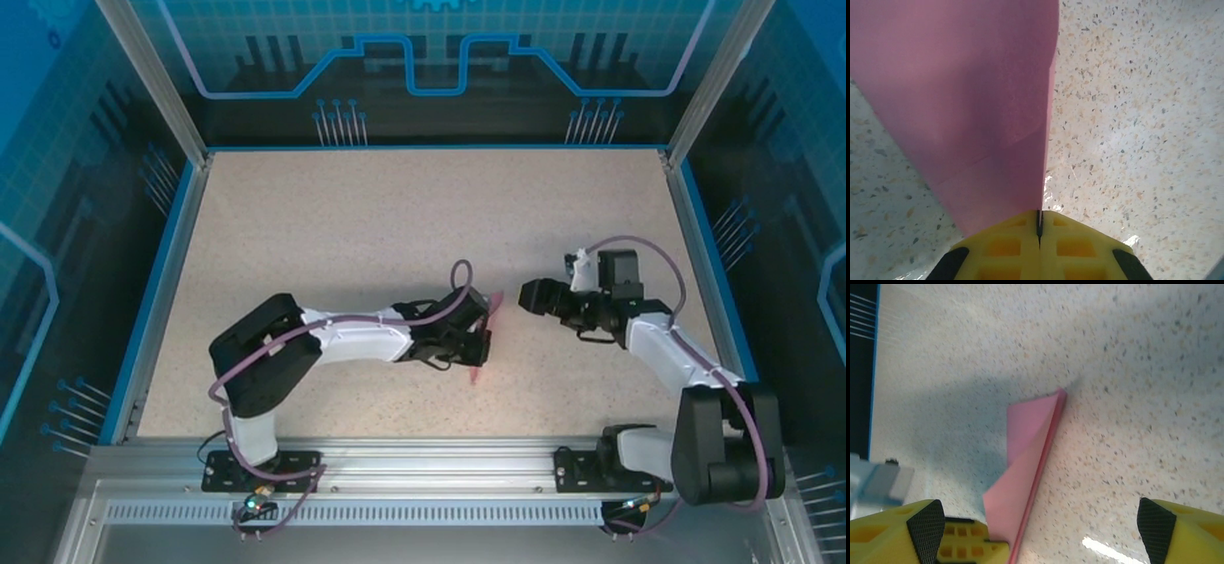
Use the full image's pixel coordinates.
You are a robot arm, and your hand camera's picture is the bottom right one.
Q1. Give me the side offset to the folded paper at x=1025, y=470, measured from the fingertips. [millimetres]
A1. 12 to the left

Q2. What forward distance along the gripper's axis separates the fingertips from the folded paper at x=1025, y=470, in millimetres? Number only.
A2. 81

